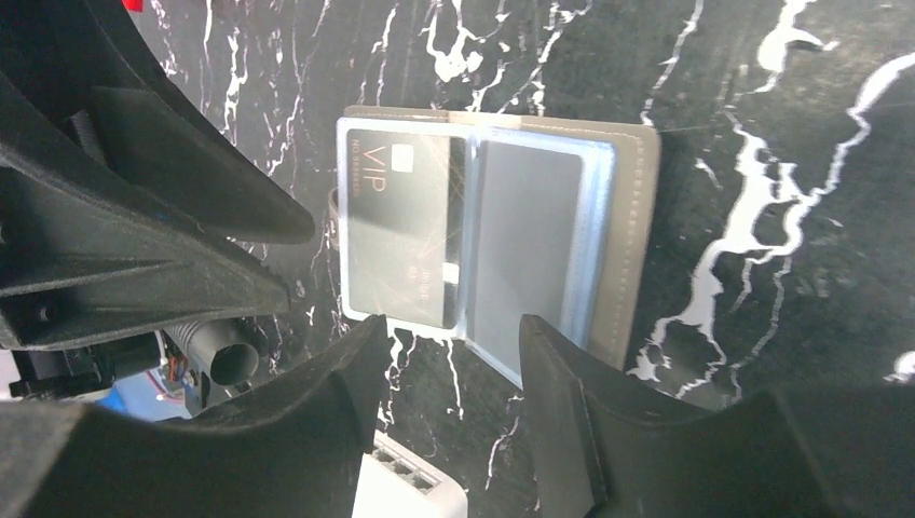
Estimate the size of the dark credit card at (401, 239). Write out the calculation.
Actual span ≈ 8.4 cm
Edges: (398, 319), (406, 134)
Span in the image = √((406 − 398)² + (319 − 134)²) = 185 px
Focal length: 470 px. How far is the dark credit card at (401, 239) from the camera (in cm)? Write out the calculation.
Distance from the camera = focal length × actual span ÷ span in the image = 470 × 8.4 ÷ 185 = 21.3 cm
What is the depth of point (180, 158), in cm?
17.4
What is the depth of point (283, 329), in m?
0.350
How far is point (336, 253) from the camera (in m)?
0.282
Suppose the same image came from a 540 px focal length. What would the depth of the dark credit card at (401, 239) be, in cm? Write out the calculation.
Distance from the camera = focal length × actual span ÷ span in the image = 540 × 8.4 ÷ 185 = 24.5 cm
